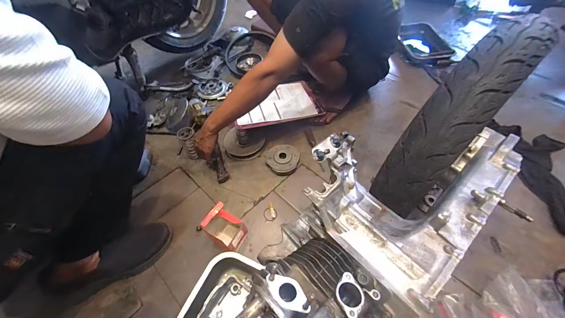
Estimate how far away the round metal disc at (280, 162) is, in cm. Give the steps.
Opposite edges: (265, 160), (299, 160)
Actual size ≈ 11.6 cm
Size in the image = 299 − 265 = 34 px
Focal length ≈ 250 px
Depth = focal length × actual size ÷ size in the image = 250 × 11.6 ÷ 34 = 85.3 cm
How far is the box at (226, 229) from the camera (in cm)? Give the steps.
Opposite edges: (207, 213), (241, 244)
Actual size ≈ 12.3 cm
Size in the image = √((241 − 207)² + (244 − 213)²) = 46 px
Depth = focal length × actual size ÷ size in the image = 250 × 12.3 ÷ 46 = 66.8 cm
